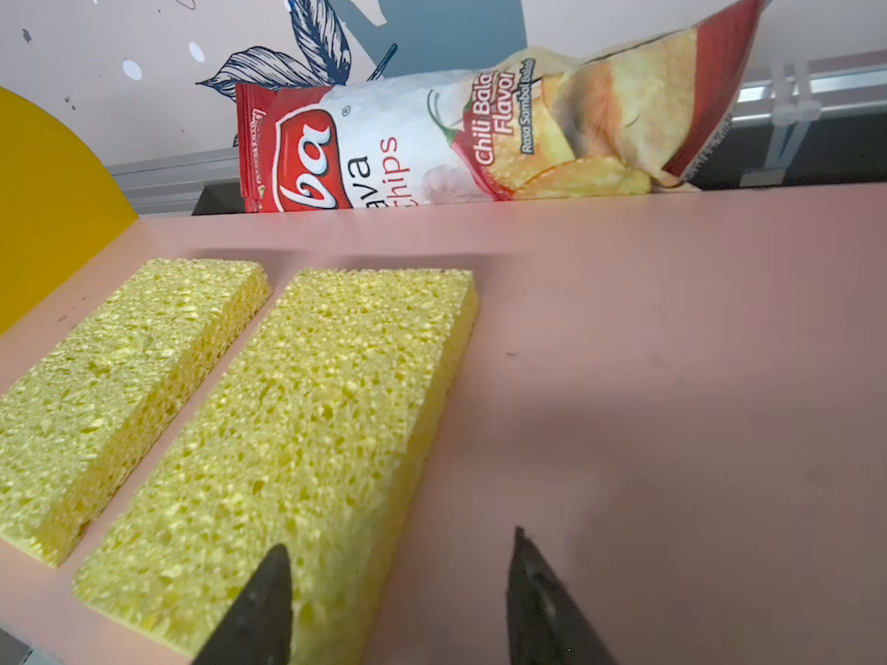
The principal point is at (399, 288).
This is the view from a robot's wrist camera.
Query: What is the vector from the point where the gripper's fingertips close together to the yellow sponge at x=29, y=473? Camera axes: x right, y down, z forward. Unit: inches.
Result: (-4.7, 0.2, 2.4)
